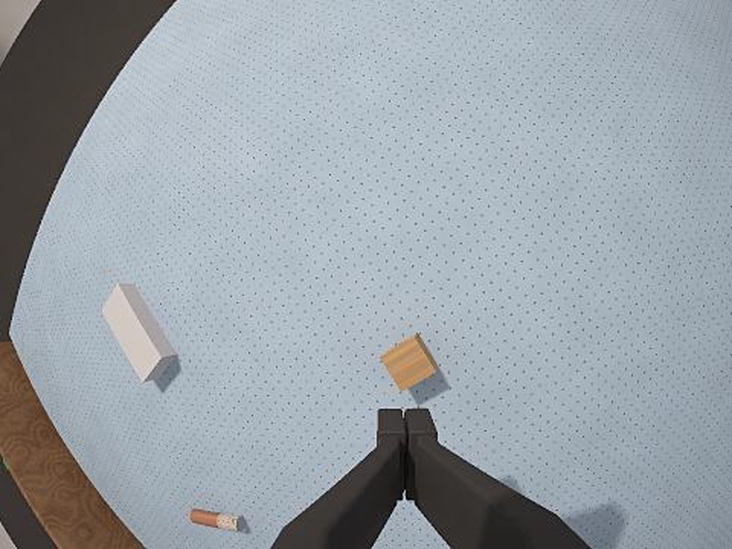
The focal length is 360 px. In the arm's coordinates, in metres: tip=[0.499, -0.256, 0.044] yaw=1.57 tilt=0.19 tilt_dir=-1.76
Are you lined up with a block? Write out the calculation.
Block: at (409, 362)
Spot straight below the gripper: (423, 366)
Error right in the image ≈ -0.010 m
Error up in the image ≈ 0.003 m
Image right, in the arm's axes = (cos(yaw), sin(yaw)) = (cos(1.57), sin(1.57)) = (0.001, 1.000)
Image up, in the arm's axes = (-sin(yaw), cos(yaw)) = (-1.000, 0.001)
Move = error right · image right + error up · image up = -0.010 · (0.001, 1.000) + 0.003 · (-1.000, 0.001) = (-0.003, -0.010) m
Target = tip + move = (0.499, -0.256) + (-0.003, -0.010) = (0.496, -0.266) m
Distance to move = √((-0.003)² + (-0.010)²) = 0.010 m
Lined up (within 0.02 m)? 0.010 < 0.02, so yes
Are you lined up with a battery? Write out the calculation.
Battery: at (218, 520)
Spot straight below the gripper: (423, 366)
Error right in the image ≈ -0.200 m
Error up in the image ≈ -0.192 m
Image right, in the arm's axes = (cos(yaw), sin(yaw)) = (cos(1.57), sin(1.57)) = (0.001, 1.000)
Image up, in the arm's axes = (-sin(yaw), cos(yaw)) = (-1.000, 0.001)
Move = error right · image right + error up · image up = -0.200 · (0.001, 1.000) + (-0.192) · (-1.000, 0.001) = (0.192, -0.200) m
Target = tip + move = (0.499, -0.256) + (0.192, -0.200) = (0.691, -0.456) m
Distance to move = √(0.192² + (-0.200)²) = 0.277 m
Lined up (within 0.02 m)? 0.277 ≥ 0.02, so no
